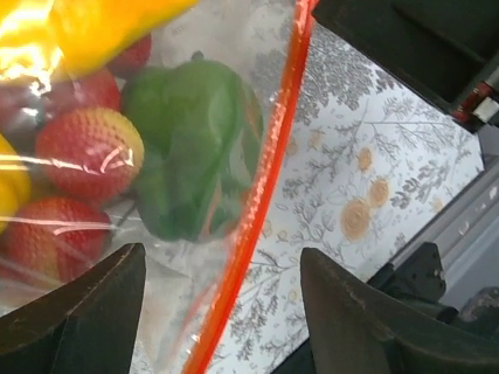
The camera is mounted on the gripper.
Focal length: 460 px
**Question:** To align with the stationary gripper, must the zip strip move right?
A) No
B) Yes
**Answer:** A)

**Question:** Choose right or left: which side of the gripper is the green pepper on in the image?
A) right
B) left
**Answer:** B)

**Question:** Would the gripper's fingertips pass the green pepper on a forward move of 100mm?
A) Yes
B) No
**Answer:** A)

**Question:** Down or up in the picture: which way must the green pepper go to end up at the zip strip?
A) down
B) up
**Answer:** A)

